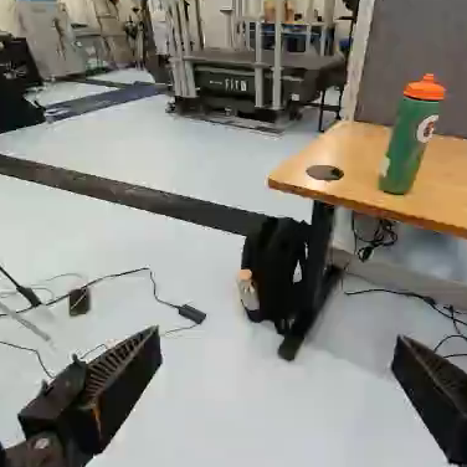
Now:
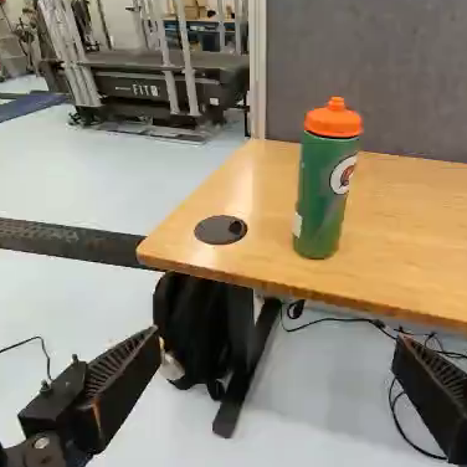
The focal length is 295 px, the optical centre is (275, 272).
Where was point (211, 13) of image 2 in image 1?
[298, 16]
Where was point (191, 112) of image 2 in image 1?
[274, 106]
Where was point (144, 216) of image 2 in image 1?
[228, 191]
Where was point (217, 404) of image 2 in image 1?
[282, 337]
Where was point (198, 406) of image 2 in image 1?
[265, 336]
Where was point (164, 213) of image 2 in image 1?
[244, 190]
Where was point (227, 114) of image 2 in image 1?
[303, 111]
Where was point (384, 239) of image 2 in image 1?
[448, 189]
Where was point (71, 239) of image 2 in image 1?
[171, 201]
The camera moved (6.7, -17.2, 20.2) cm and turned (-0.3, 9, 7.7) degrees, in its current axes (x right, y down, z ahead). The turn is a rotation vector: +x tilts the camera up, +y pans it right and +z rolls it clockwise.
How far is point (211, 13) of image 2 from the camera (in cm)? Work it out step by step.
Match in image 1: (298, 16)
Lens distortion: too large to triangulate
Estimated depth: about 450.9 cm
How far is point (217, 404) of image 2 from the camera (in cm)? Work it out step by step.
Match in image 1: (282, 337)
Lens distortion: small
With the camera's turn undone = (282, 337) rotated by (0.3, -9, -7.7) degrees = (244, 337)
Parallax in y = 337 - 404 = -67 px
Pixels from centre = 337 - 272 = 65 px
Depth = (focal length * move down - pixels from centre * move ahead) / parallax = (295 * (-17.2) - 65 * 20.2) / (-67) = (-5074 - 1313) / (-67) = -6387 / (-67) = 95.3 cm
